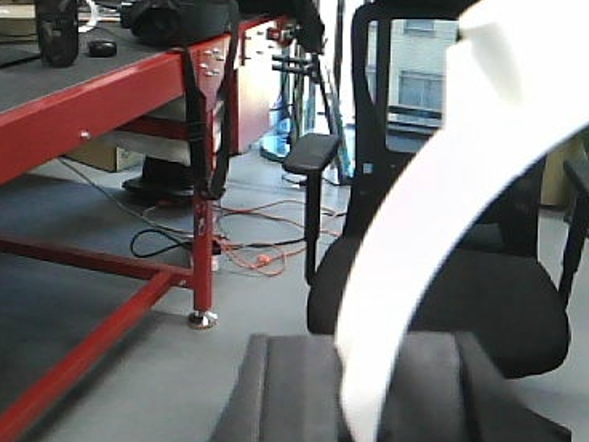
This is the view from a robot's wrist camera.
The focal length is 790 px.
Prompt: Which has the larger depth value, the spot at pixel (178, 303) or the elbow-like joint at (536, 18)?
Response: Probably the spot at pixel (178, 303).

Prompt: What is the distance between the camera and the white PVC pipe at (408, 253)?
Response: The camera is 0.3 ft from the white PVC pipe at (408, 253).

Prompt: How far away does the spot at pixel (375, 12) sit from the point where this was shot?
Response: The depth is 5.5 ft.

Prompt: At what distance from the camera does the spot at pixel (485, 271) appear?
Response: Maybe 5.3 ft.

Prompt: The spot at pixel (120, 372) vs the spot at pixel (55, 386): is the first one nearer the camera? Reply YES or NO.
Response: NO

